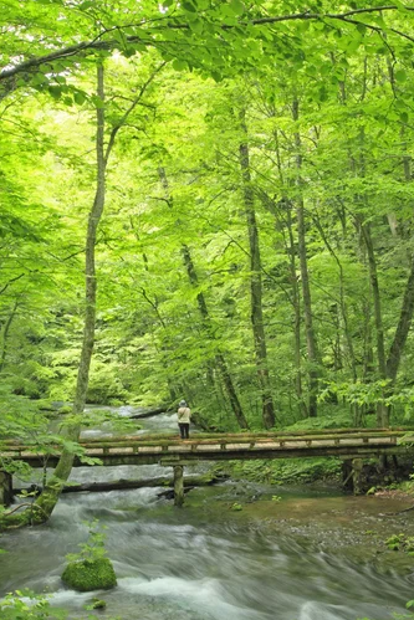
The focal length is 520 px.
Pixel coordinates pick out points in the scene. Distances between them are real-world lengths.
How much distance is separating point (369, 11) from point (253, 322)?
612 inches

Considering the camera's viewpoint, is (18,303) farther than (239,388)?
No

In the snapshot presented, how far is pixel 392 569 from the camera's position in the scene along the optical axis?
928cm

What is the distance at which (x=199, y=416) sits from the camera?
2271 cm

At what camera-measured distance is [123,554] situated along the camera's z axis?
10.5 metres

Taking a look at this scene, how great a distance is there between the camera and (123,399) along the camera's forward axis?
99.8 ft

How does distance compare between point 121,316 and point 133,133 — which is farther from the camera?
point 121,316

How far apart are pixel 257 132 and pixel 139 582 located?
14.9m

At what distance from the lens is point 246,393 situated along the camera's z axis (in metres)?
18.2

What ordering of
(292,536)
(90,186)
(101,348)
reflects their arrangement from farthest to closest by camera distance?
1. (101,348)
2. (90,186)
3. (292,536)

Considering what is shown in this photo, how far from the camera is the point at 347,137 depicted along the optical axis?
12602 mm

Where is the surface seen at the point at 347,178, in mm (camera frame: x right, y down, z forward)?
(3567, -3343, 13299)

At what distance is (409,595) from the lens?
822cm

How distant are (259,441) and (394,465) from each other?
4293mm

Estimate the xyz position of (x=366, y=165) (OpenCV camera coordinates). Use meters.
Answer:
(4.47, -4.05, 14.70)

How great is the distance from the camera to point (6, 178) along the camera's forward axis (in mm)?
12302

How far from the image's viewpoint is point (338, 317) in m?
21.8

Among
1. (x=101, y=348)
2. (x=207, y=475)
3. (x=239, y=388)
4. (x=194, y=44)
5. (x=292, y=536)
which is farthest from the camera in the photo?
(x=101, y=348)

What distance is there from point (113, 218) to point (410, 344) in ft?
36.3

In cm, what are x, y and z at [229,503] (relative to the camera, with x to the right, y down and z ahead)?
(60, 522, 1396)

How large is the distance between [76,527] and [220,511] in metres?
3.63

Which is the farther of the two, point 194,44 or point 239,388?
point 239,388

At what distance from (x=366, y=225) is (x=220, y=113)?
219 inches
